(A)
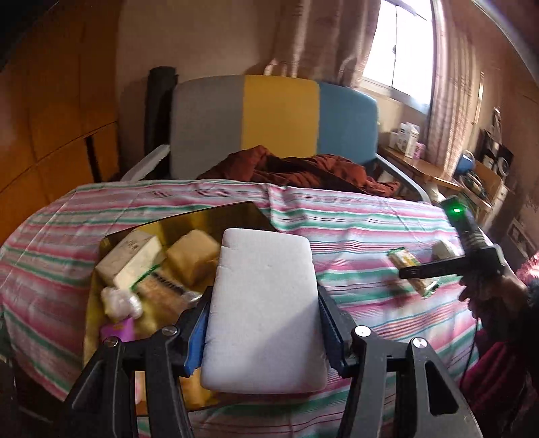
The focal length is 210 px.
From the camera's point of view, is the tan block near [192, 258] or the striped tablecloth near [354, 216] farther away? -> The striped tablecloth.
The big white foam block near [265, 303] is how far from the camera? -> About 4.0 inches.
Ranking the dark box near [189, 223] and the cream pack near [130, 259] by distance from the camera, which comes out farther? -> The dark box.
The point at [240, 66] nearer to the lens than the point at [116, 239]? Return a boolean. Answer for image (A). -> False
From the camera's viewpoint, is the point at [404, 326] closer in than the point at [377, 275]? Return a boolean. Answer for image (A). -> True
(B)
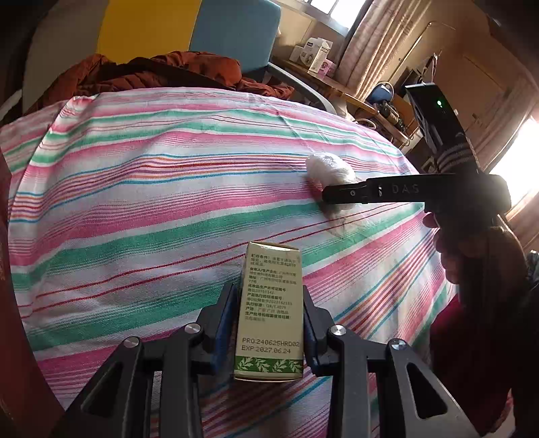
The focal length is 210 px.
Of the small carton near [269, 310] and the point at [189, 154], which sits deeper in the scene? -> The point at [189, 154].
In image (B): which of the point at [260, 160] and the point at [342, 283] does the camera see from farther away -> The point at [260, 160].
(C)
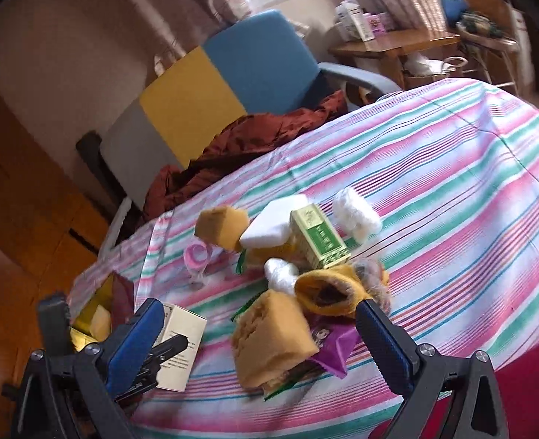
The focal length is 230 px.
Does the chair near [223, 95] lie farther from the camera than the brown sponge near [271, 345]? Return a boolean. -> True
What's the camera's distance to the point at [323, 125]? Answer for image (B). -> About 14.5 inches.
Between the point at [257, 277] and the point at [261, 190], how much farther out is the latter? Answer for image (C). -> About 4.6 inches.
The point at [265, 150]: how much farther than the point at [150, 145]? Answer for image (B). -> About 2.5 inches.
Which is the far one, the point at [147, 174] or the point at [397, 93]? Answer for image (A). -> The point at [397, 93].
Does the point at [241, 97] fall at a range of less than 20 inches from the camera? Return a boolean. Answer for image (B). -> True
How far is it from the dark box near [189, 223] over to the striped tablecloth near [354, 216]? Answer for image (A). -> About 14.2 inches.
